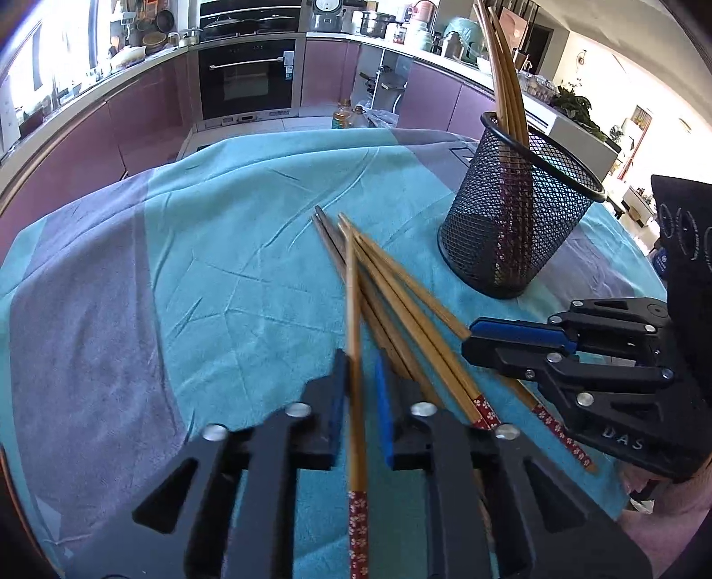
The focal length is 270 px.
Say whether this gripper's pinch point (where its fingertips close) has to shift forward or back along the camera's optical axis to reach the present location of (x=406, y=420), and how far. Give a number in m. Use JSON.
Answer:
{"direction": "back", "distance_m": 0.055}

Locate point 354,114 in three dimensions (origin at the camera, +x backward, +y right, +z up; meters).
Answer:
(-1.474, -0.029, 1.089)

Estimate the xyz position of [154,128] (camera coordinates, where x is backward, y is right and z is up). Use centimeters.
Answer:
(-91.4, -103.7, 81.0)

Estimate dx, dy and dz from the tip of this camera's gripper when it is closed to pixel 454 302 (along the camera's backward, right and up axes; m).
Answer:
(-0.028, 0.058, 0.026)

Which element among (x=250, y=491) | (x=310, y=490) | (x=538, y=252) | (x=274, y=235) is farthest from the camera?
(x=274, y=235)

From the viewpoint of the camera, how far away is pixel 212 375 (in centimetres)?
11.2

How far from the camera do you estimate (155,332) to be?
4.56 inches

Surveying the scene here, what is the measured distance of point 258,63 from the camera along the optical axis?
1463mm

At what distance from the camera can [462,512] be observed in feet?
0.129

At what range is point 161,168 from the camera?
192mm

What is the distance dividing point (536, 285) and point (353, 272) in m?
0.144

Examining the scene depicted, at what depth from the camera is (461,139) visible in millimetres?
306

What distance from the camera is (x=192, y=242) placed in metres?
0.152

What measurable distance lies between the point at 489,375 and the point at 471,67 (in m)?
1.209

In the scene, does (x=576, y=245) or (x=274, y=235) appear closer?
(x=274, y=235)

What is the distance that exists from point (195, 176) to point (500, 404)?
0.887ft

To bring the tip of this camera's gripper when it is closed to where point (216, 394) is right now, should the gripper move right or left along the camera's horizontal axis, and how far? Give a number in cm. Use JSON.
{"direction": "left", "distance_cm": 6.6}

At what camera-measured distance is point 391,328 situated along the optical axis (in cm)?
14.0

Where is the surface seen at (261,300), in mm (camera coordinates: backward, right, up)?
(-140, -52, -7)

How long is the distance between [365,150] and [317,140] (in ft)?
0.155

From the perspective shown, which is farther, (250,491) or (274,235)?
(274,235)

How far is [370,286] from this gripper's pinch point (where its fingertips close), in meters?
0.043

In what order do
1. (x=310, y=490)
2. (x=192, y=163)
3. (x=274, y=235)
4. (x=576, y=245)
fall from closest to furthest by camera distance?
1. (x=310, y=490)
2. (x=274, y=235)
3. (x=192, y=163)
4. (x=576, y=245)

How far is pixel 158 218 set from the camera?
5.96 inches

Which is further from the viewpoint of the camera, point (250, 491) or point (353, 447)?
point (353, 447)

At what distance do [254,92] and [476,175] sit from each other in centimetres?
232.9

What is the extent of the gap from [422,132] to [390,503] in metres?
0.350
